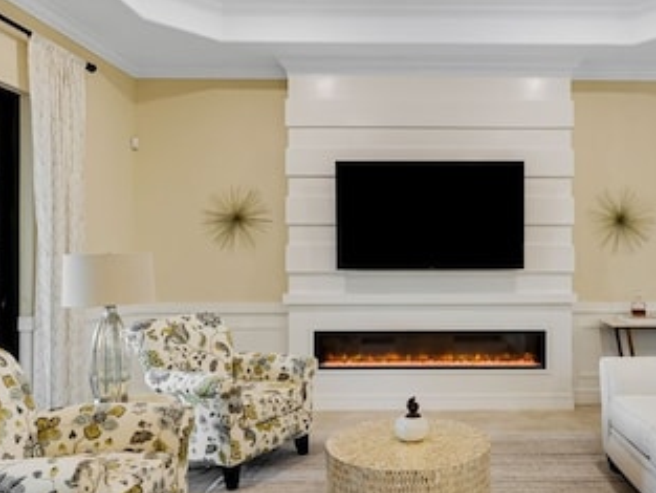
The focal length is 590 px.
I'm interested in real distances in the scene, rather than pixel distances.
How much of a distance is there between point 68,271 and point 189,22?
2.21 meters

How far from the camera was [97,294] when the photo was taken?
9.32 ft

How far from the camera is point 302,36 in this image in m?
4.38

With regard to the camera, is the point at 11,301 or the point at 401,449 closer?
the point at 401,449

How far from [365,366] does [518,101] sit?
8.03 ft

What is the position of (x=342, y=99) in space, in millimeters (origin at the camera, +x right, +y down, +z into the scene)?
(157, -1164, 4770)

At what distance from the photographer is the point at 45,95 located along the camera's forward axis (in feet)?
13.2

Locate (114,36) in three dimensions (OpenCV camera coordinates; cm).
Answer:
(-143, -146, 453)

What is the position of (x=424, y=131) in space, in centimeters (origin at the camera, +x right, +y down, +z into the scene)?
(80, -92, 465)

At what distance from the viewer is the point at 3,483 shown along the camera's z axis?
1858 millimetres

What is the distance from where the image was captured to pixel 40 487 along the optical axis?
6.05 ft

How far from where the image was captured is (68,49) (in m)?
4.42

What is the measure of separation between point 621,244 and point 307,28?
297 centimetres

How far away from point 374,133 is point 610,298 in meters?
2.37

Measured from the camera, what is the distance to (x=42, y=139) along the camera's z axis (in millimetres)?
3992

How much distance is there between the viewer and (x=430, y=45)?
4222 mm

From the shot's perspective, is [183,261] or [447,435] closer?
[447,435]

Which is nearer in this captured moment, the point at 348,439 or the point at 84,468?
the point at 84,468

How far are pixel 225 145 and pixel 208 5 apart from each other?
1110 mm

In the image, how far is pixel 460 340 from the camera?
15.4ft

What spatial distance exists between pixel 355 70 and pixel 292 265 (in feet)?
5.35

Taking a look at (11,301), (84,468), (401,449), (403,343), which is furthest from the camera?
(403,343)

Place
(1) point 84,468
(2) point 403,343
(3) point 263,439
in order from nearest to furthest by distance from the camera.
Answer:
1. (1) point 84,468
2. (3) point 263,439
3. (2) point 403,343
